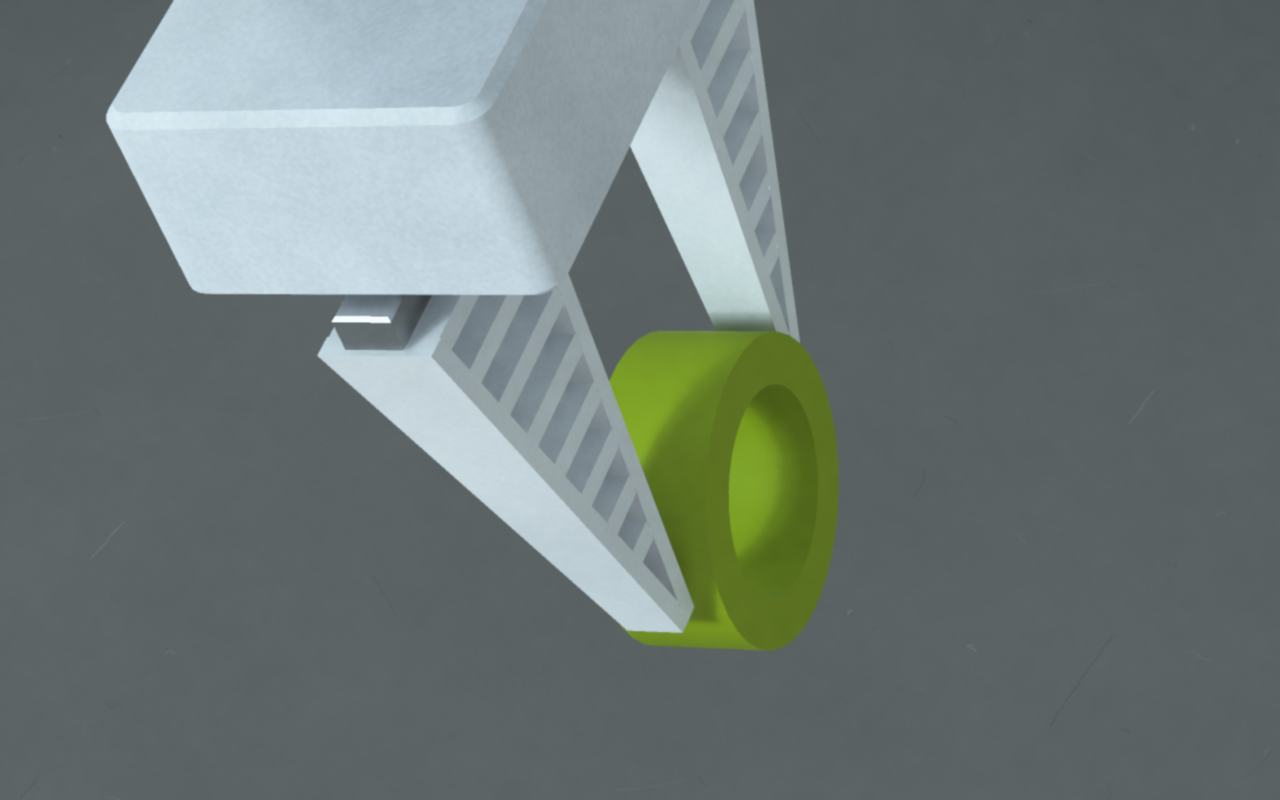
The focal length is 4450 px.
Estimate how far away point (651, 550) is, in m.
0.638
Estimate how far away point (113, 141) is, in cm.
97.8
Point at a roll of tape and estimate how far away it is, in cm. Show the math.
Pixel: (771, 478)
Endpoints: (719, 331), (734, 648)
Size in the image = sqrt((734 - 719)**2 + (648 - 331)**2) = 317 px
Physical size ~ 4.7 cm
Depth = focal length * physical size / size in the image = 4450 * 4.7 / 317 = 66.0 cm
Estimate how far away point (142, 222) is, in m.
0.965
